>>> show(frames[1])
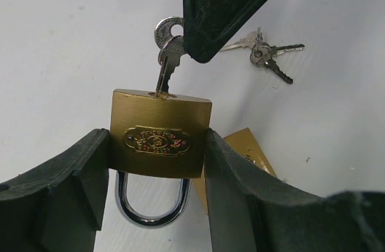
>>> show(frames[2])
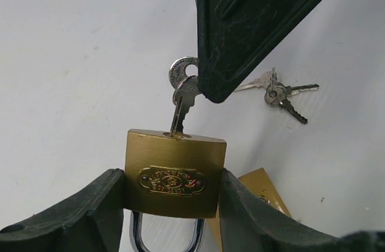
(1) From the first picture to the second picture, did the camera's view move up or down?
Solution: Up
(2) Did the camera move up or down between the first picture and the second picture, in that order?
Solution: Up
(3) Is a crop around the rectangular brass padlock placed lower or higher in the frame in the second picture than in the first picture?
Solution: Lower
